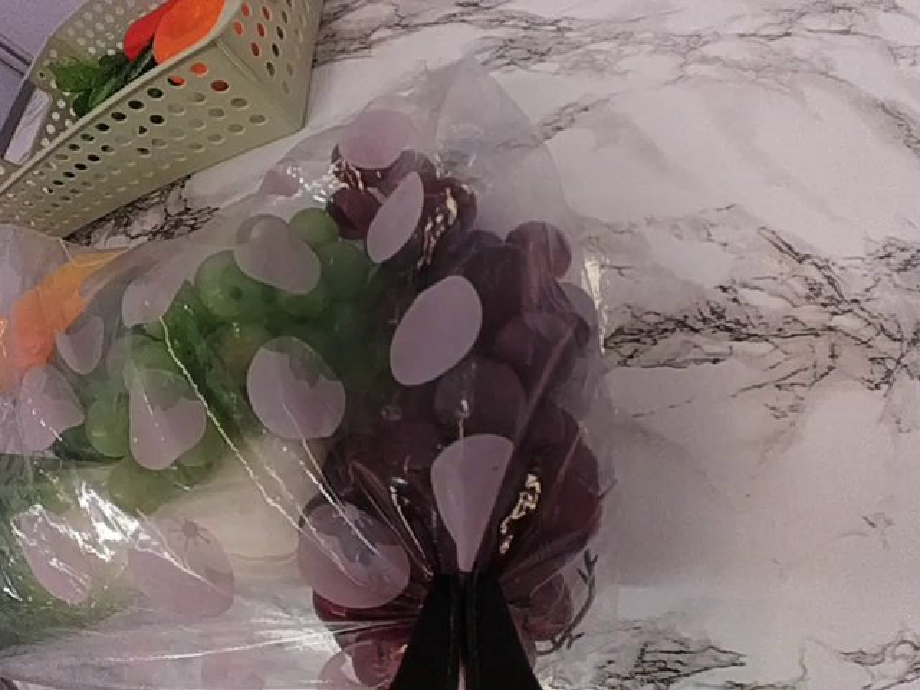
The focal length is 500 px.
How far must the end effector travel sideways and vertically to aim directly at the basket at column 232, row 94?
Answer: 10.5 centimeters left and 10.4 centimeters up, roughly.
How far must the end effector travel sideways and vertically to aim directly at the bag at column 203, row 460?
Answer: 6.5 centimeters left and 1.0 centimeters up, roughly.
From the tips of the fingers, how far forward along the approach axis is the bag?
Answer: Approximately 2.7 centimeters.
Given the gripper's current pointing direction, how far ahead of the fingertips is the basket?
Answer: About 17.1 centimeters.
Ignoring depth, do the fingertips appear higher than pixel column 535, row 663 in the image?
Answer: Yes.
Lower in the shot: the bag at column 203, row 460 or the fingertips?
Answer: In the shot, the fingertips appear lower than the bag at column 203, row 460.
